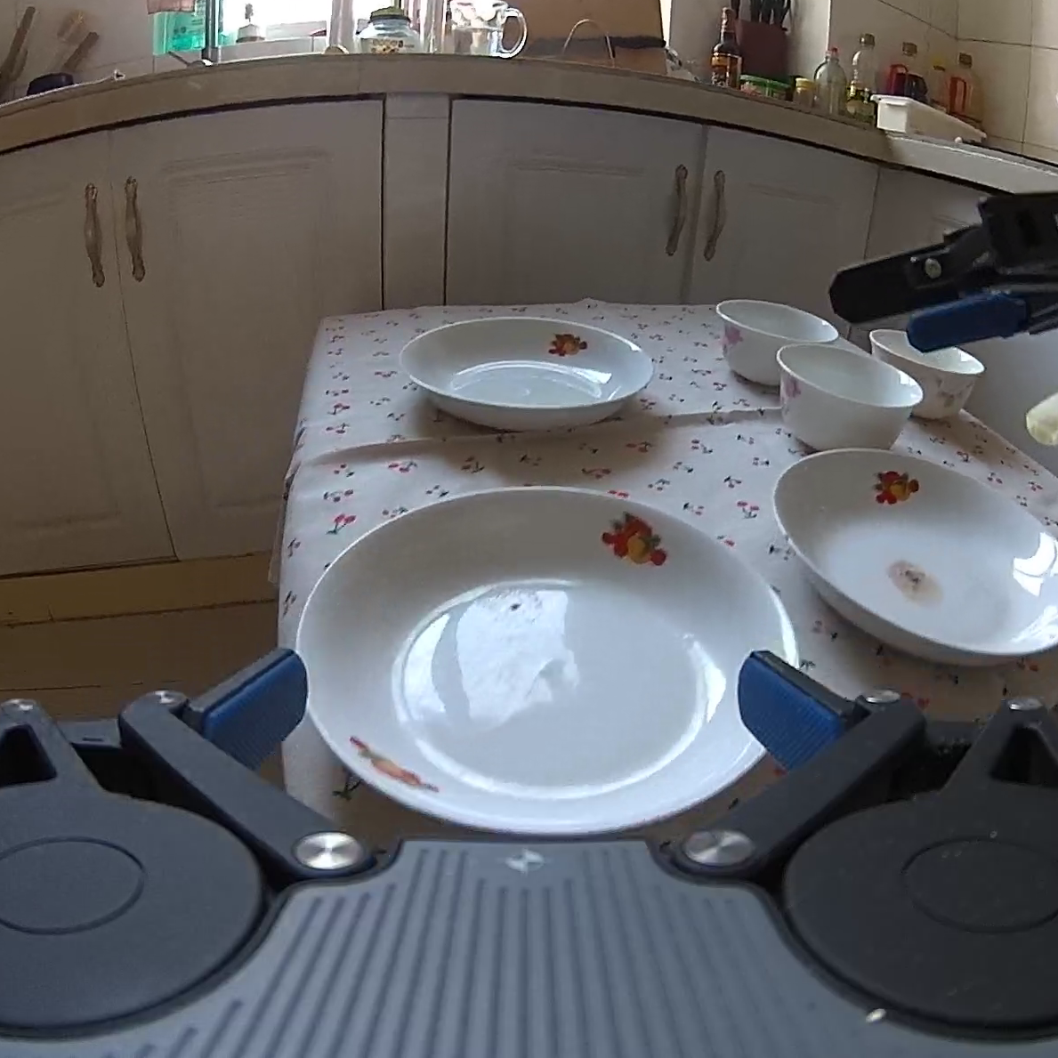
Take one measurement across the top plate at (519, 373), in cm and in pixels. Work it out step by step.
Physical span ≈ 17.5 cm
Edges: (406, 373), (652, 373)
Span in the image = 652 - 406 = 246 px
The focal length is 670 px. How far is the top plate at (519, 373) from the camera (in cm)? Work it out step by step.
Distance = focal length · physical span / span in the image = 670 · 17.5 / 246 = 47.7 cm
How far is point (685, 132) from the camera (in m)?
0.851
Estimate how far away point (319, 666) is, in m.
0.217
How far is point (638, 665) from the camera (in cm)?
25.8
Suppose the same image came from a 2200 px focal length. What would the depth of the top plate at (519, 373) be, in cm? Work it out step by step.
Distance = focal length · physical span / span in the image = 2200 · 17.5 / 246 = 156.5 cm
